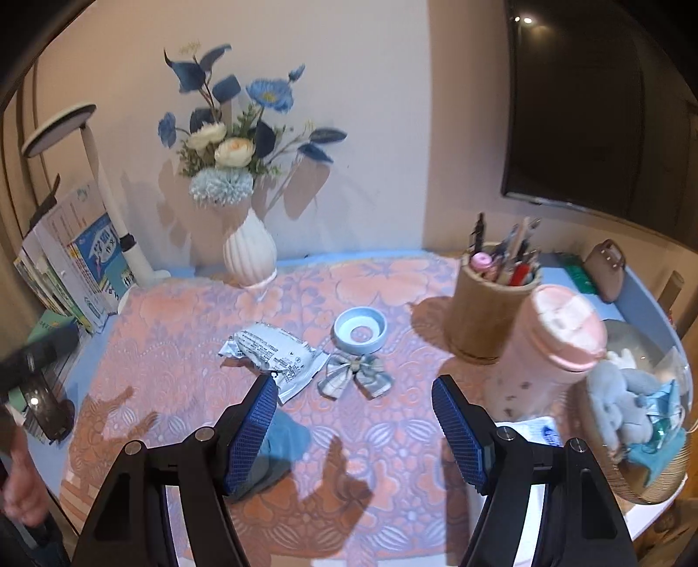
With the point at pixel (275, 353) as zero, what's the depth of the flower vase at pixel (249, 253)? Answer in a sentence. The flower vase at pixel (249, 253) is farther from the camera than the point at pixel (275, 353) by 11.0 cm.
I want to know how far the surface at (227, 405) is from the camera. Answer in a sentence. In this image, the depth of the surface at (227, 405) is roughly 28.5 cm.
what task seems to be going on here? probably picking up or tidying small items on the table
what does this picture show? a gripper reaching over a patterned tabletop with small items in the middle, a vase of flowers at the back, and a pen holder, cup and basket on the right.
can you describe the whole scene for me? a black two-fingered gripper is over a table covered with a pink and blue patterned cloth. on the table are a crinkled packet, a small round blue dish, a bow, a bluish-grey cloth item, a pen holder, a pink-lidded cup and a basket with a grey plush toy. at the back there's a white vase of blue and cream flowers, with a lamp and books to the left and a dark screen to the right.
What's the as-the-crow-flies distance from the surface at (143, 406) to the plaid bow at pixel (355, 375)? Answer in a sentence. The surface at (143, 406) and the plaid bow at pixel (355, 375) sit about 30.5 cm from each other.
